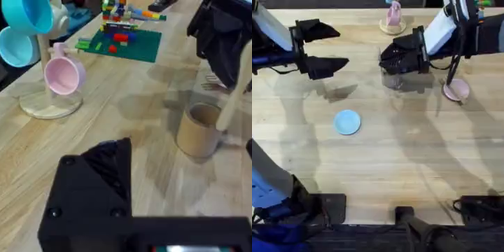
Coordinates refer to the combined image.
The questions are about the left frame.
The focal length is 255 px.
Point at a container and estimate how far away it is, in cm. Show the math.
Position in the image: (199, 131)
Edge pixels: (194, 157), (207, 102)
Apparent span = sqrt((207 - 194)^2 + (157 - 102)^2) = 57 px
Real span ≈ 8.1 cm
Depth = focal length * real span / apparent span = 255 * 8.1 / 57 = 36.2 cm
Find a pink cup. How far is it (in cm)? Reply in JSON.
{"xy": [64, 74], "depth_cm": 37.9}
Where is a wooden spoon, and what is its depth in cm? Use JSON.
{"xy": [242, 77], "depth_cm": 26.3}
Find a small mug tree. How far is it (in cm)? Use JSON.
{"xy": [46, 53], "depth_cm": 36.8}
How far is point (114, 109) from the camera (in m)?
0.43
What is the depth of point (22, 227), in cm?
27.3
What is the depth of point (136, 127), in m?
0.40
